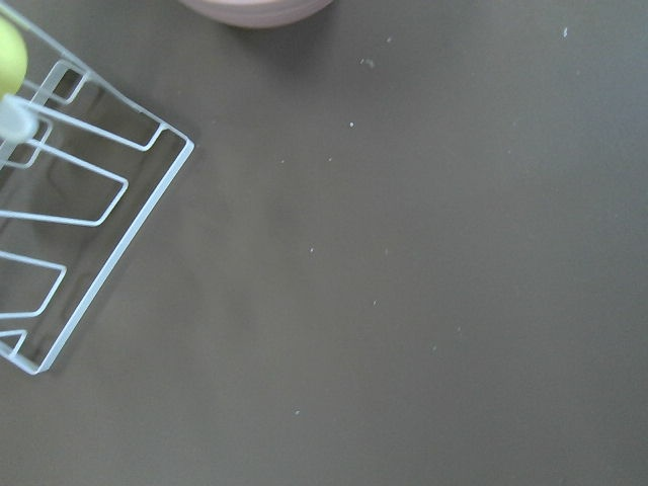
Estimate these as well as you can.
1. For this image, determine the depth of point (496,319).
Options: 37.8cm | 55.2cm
37.8cm
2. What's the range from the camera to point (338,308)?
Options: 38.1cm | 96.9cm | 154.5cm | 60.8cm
38.1cm
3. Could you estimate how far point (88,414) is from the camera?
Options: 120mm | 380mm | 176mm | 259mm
380mm
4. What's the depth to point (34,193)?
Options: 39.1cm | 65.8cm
39.1cm
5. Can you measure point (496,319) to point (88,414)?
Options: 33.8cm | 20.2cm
33.8cm
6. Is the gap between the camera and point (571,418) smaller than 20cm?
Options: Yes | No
No
